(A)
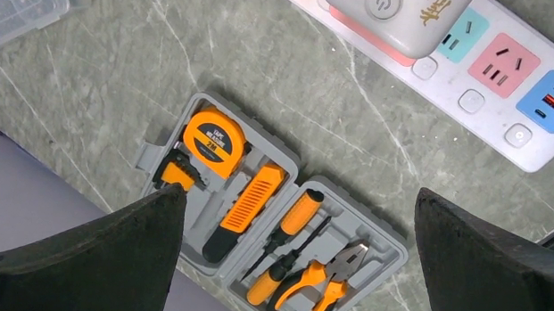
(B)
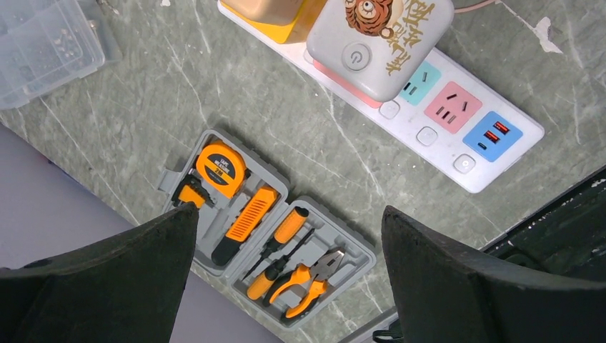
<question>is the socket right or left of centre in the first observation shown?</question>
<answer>right</answer>
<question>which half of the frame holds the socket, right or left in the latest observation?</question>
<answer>right</answer>
